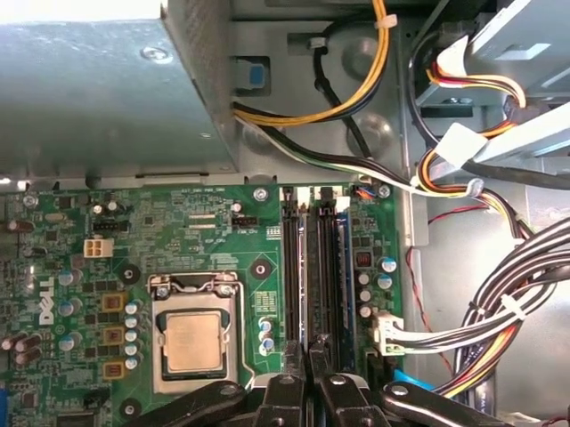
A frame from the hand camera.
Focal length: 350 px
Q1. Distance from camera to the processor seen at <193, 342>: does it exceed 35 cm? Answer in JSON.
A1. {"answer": false}

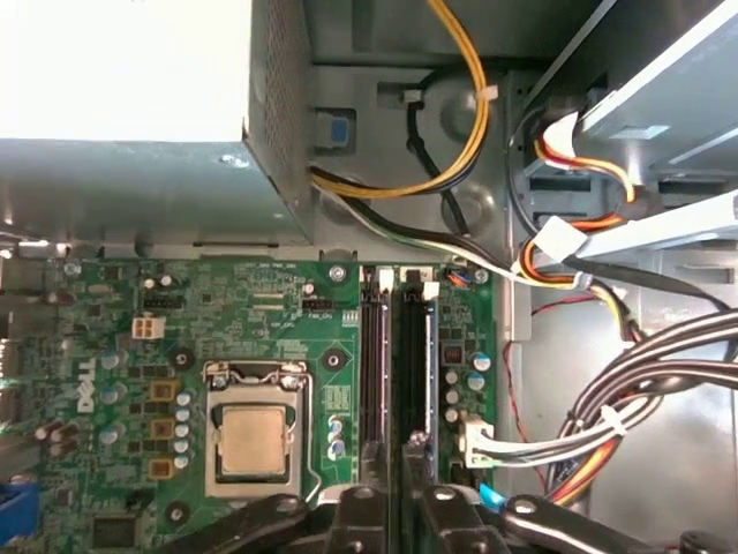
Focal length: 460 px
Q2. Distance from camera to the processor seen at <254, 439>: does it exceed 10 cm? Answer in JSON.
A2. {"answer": true}

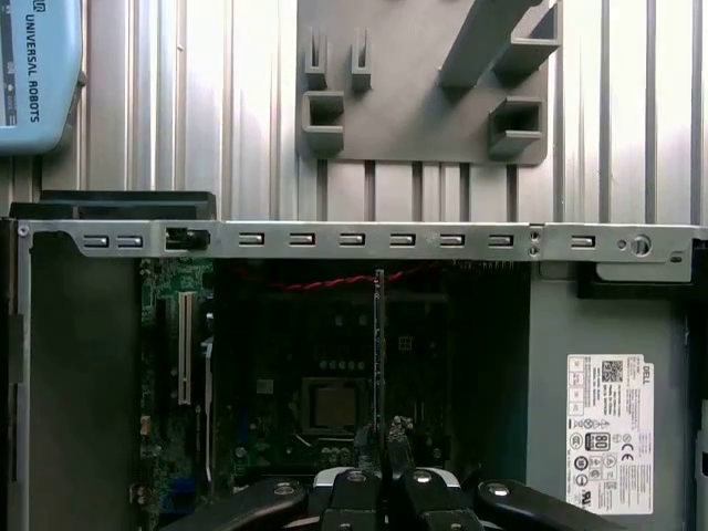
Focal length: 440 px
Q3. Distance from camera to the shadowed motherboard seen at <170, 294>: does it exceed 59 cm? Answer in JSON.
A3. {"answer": false}

